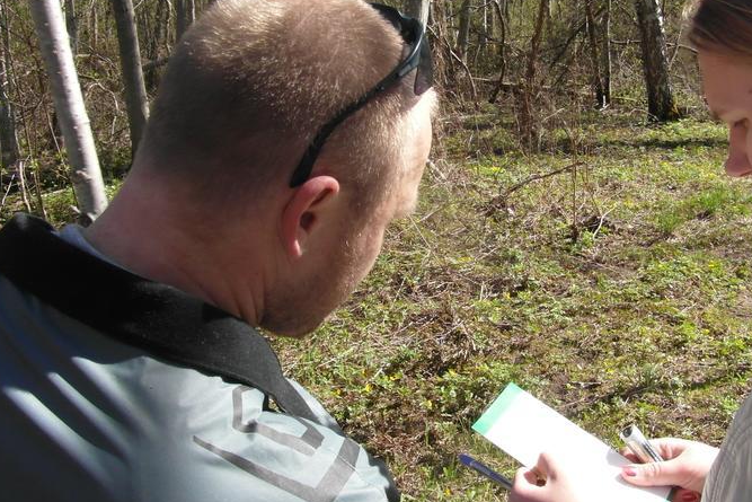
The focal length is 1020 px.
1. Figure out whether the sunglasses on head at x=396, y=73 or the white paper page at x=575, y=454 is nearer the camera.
the sunglasses on head
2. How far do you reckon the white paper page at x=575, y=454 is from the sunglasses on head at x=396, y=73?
35.8 centimetres
